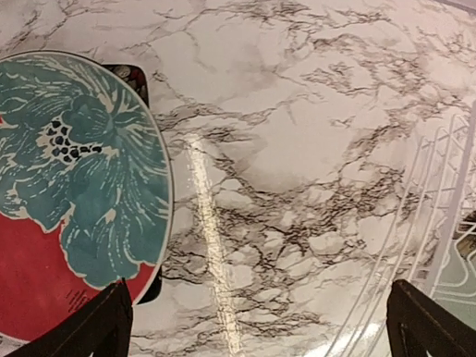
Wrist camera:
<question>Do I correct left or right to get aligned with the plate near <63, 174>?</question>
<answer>Left, no doubt.</answer>
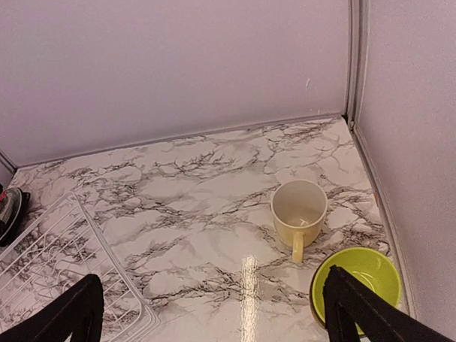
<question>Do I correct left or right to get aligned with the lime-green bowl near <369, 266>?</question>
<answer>Right, no doubt.</answer>
